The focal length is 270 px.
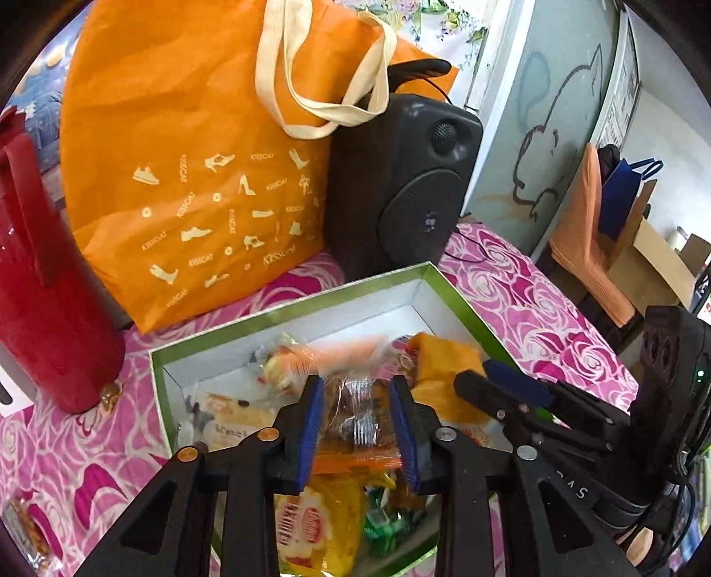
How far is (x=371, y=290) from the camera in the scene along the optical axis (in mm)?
261

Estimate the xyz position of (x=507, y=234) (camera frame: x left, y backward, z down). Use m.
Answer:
(-0.485, -0.763, -0.251)

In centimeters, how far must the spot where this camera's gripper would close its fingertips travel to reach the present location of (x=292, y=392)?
9.3

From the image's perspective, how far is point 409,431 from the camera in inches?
3.22

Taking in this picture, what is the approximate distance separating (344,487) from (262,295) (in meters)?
0.228

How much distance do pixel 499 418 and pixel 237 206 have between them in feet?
0.844

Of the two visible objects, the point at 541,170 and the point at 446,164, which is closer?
the point at 446,164

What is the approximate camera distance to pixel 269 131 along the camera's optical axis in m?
0.189

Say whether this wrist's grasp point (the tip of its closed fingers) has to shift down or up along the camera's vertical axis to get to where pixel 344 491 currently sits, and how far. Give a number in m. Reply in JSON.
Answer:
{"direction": "down", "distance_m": 0.063}

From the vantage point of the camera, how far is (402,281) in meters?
0.278

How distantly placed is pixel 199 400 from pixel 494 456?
172 millimetres

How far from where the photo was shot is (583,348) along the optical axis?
0.352m

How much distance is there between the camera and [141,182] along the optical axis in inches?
5.39

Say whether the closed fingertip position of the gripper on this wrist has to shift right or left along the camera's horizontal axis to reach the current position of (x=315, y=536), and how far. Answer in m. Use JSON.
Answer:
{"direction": "left", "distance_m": 0.020}

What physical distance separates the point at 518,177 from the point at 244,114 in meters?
0.676

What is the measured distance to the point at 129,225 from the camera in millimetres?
146

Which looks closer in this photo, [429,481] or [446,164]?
[429,481]

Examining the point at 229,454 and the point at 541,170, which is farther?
the point at 541,170

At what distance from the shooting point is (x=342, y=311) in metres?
0.263

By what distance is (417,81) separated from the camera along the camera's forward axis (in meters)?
0.212

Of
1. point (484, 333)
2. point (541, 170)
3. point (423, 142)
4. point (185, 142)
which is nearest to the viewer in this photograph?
point (185, 142)

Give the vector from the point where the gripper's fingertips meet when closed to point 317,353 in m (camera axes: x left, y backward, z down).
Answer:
(0.033, -0.098, 0.001)

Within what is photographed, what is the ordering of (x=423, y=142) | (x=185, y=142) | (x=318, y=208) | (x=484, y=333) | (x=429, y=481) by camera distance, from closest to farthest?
(x=429, y=481) < (x=185, y=142) < (x=423, y=142) < (x=484, y=333) < (x=318, y=208)

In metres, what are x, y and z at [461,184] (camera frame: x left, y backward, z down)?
(-0.107, -0.245, -0.131)

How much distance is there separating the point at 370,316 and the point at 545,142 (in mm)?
715

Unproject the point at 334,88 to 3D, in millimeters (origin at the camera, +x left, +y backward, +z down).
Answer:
(22, -200, -217)

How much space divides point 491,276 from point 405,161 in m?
0.279
